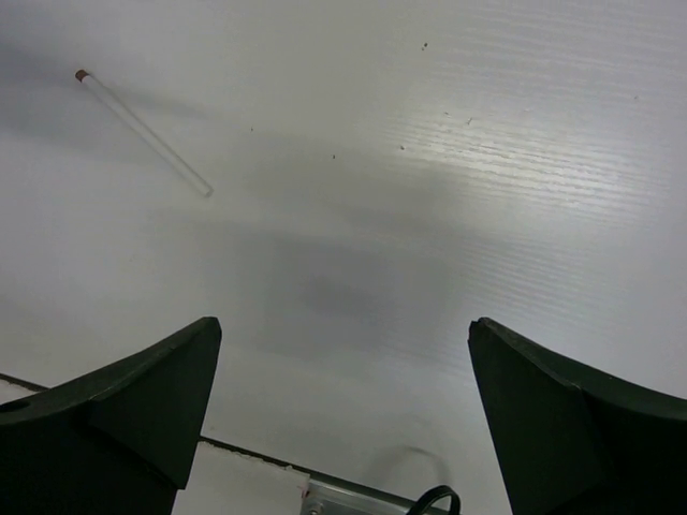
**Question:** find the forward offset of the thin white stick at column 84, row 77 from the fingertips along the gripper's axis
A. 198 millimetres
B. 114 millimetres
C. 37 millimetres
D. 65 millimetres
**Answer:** A. 198 millimetres

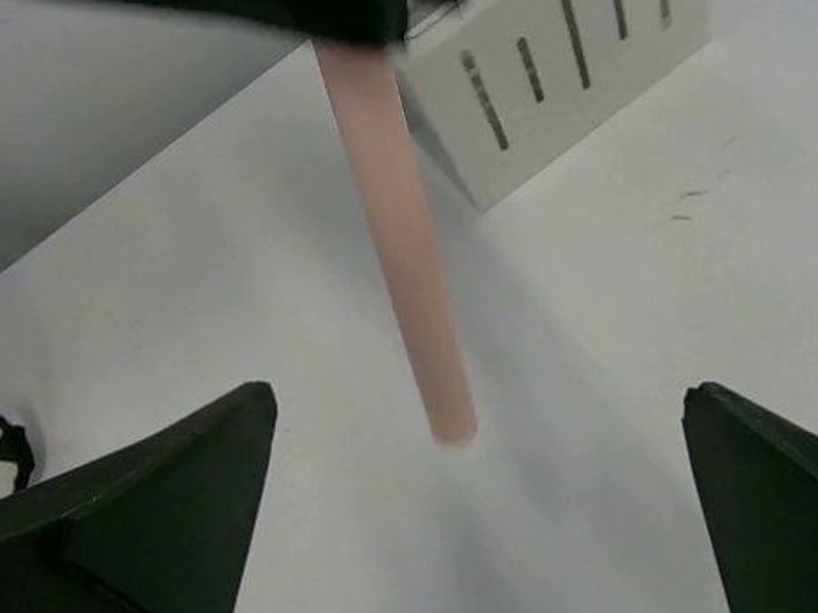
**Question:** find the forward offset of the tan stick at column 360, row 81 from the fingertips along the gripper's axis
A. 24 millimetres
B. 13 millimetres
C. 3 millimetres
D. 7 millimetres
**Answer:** A. 24 millimetres

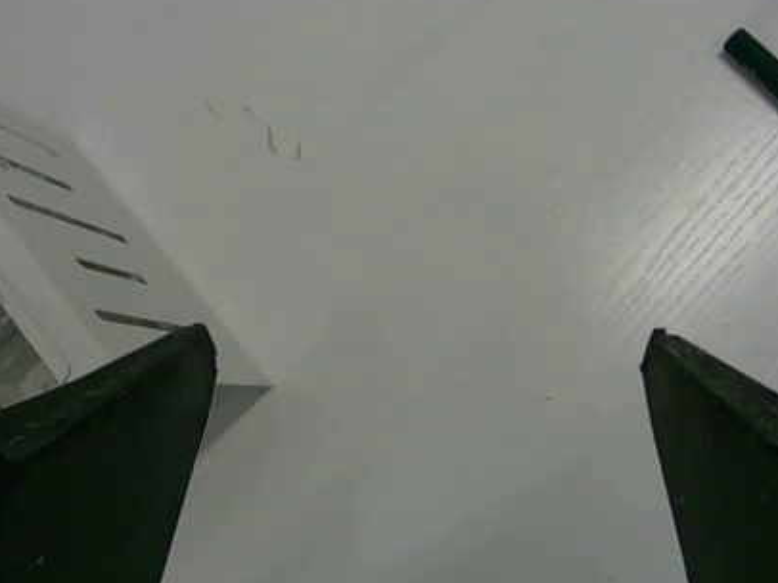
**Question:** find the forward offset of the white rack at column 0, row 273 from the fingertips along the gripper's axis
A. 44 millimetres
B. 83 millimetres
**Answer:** B. 83 millimetres

